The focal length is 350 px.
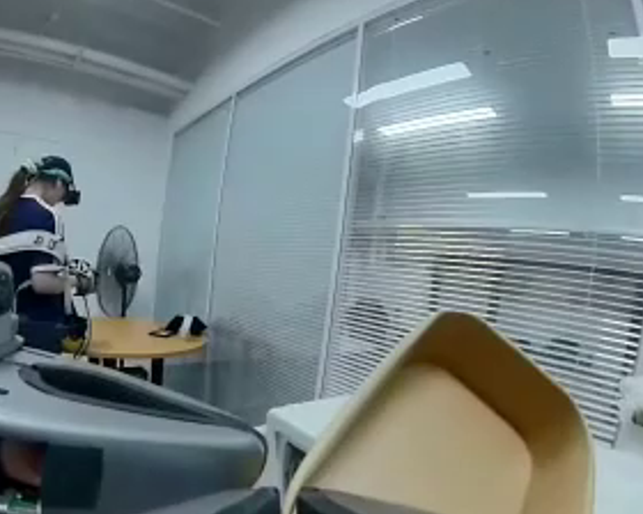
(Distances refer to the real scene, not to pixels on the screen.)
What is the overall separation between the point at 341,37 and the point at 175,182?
6.480ft

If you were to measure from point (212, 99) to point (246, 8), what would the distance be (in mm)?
776

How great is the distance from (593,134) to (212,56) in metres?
2.941

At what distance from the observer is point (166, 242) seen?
9.733 feet

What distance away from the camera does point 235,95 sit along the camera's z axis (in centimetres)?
236.2

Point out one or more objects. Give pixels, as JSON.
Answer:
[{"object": "container", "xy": [467, 434]}]

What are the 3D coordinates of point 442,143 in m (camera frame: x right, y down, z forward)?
(0.423, -0.408, 1.205)

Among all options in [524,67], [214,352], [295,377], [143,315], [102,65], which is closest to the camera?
[524,67]

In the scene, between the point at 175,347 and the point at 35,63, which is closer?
the point at 175,347

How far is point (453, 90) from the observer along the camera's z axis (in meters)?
1.195

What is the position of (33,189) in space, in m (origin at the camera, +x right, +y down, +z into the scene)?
(-1.156, -0.325, 1.164)

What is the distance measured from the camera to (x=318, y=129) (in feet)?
5.548

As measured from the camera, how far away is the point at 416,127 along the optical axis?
50.68 inches

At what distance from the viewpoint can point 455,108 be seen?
1.179 meters

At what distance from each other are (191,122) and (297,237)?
1.884 m

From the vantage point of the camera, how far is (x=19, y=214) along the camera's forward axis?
1076mm

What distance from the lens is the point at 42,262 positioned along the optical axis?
108.2 centimetres

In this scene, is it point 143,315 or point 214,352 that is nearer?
point 214,352
